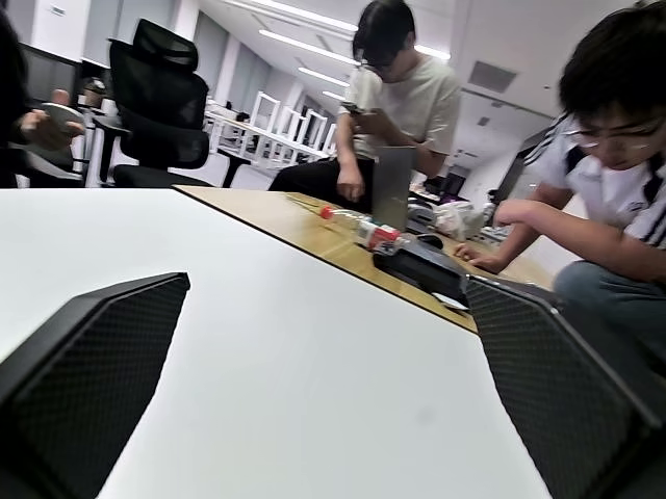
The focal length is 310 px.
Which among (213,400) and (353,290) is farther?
(353,290)

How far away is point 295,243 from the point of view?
0.53 metres

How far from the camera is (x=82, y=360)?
0.06m

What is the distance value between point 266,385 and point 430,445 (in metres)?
0.12

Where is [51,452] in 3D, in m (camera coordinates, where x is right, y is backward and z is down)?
(-0.043, -0.047, 0.028)

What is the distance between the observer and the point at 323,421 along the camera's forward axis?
21.2 cm

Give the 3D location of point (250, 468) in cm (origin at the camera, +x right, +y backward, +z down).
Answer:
(-4.4, -16.6, 10.6)

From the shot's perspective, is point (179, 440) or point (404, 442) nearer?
point (179, 440)

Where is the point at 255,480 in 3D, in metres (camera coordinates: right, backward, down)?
(-0.040, -0.161, 0.109)

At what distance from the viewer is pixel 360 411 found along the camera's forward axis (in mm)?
233

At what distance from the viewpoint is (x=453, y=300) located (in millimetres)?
533

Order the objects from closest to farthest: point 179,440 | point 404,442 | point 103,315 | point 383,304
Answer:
point 103,315 → point 179,440 → point 404,442 → point 383,304

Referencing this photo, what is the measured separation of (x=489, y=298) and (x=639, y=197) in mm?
880

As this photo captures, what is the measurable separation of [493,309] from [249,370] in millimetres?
192

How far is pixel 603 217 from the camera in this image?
30.23 inches

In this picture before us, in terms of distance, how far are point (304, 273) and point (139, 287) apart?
1.161ft

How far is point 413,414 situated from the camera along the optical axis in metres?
0.25

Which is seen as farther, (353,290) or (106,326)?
(353,290)

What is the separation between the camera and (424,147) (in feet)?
4.07

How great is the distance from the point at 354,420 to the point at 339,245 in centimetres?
42.4

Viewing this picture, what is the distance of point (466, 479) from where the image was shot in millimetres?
210

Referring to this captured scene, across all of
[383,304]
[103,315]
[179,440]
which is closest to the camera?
[103,315]

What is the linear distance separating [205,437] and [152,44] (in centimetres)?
183.8
